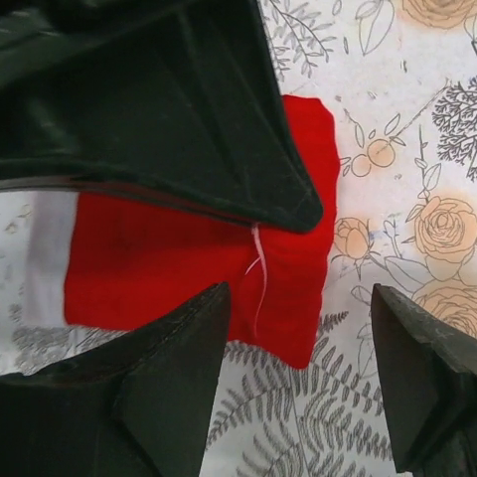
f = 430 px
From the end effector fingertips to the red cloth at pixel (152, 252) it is 8.5 cm.
